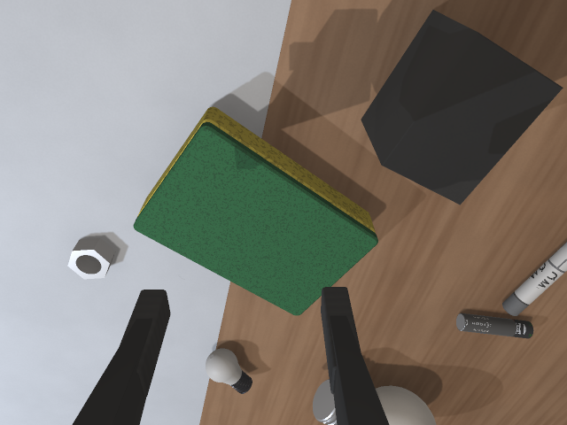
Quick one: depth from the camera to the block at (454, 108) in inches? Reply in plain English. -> 5.8 in, roughly.
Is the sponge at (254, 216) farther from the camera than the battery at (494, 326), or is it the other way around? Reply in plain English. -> The battery is more distant.
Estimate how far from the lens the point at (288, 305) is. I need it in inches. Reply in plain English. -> That's 8.8 in.
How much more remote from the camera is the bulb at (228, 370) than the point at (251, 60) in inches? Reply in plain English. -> About 3.2 in.
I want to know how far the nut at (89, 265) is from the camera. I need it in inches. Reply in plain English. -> It's roughly 9.3 in from the lens.
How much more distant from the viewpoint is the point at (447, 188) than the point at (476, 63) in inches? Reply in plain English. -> About 1.0 in further away.
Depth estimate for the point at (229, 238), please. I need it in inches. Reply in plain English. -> Its depth is about 7.9 in.
